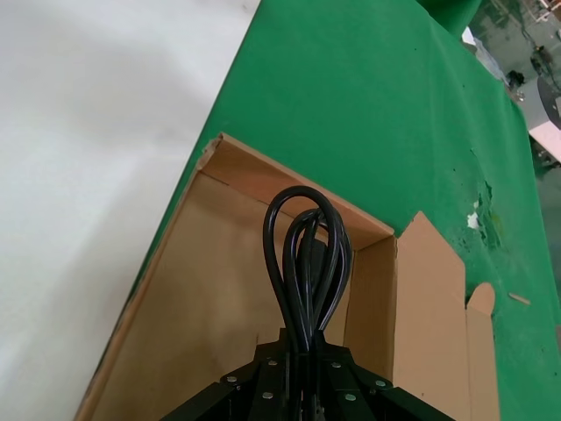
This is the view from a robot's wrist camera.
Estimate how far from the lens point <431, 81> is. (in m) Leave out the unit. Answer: 0.568
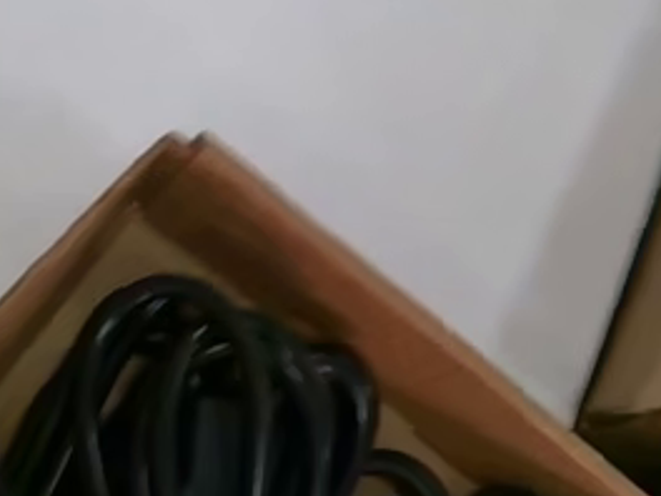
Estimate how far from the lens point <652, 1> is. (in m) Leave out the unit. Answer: 0.463
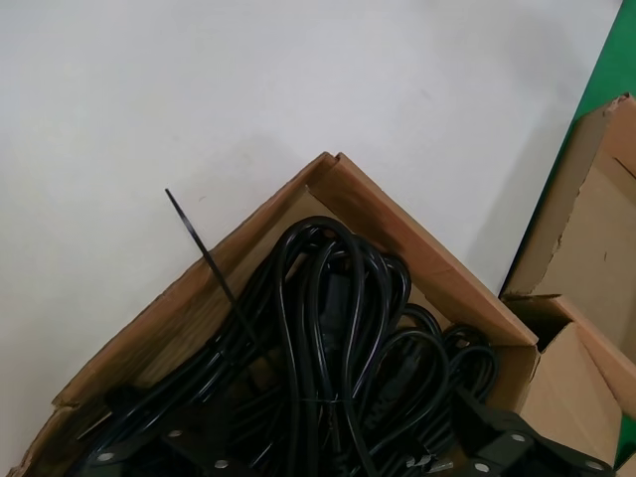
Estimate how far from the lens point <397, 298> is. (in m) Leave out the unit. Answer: 0.249
